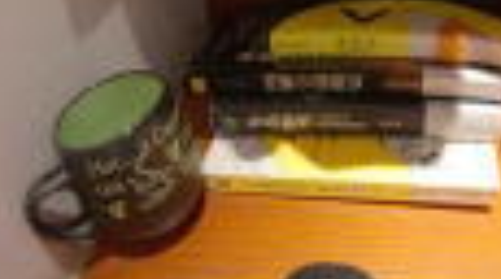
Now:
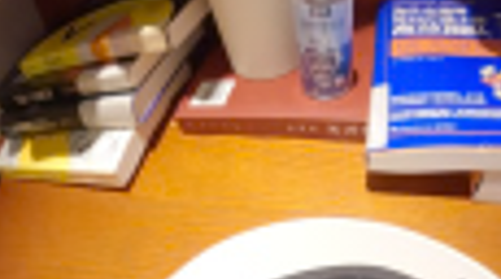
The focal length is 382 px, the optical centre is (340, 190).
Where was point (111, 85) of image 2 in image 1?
[476, 90]
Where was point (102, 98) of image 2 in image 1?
[461, 103]
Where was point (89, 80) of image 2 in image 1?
[445, 79]
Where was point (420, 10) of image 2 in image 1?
out of view
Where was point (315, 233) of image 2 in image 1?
out of view
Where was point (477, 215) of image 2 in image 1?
out of view
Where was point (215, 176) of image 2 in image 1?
out of view
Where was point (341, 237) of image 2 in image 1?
out of view
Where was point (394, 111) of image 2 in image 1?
out of view
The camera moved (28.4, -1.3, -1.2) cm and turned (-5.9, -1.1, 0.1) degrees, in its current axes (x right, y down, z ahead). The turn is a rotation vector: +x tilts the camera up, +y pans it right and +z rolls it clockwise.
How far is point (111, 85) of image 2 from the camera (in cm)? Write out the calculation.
Match in image 1: (476, 90)
Lens distortion: too large to triangulate
Estimated depth ≈ 25.4 cm
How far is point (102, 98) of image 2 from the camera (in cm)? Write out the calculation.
Match in image 1: (461, 103)
Lens distortion: too large to triangulate
Estimated depth ≈ 25.9 cm
